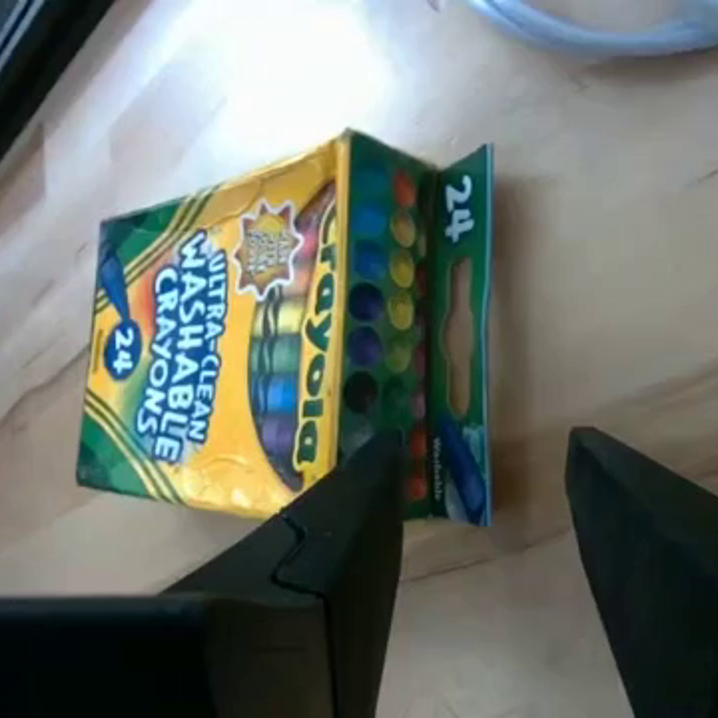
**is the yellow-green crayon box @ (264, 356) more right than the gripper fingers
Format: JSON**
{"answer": false}

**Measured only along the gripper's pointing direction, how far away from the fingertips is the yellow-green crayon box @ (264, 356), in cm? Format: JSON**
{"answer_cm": 1.9}

